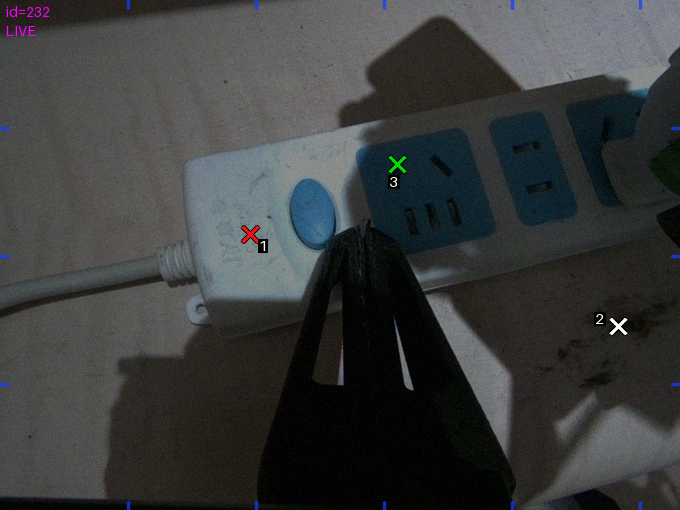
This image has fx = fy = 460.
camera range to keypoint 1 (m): 0.142
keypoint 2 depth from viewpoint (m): 0.174
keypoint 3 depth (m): 0.148
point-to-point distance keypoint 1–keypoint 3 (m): 0.052
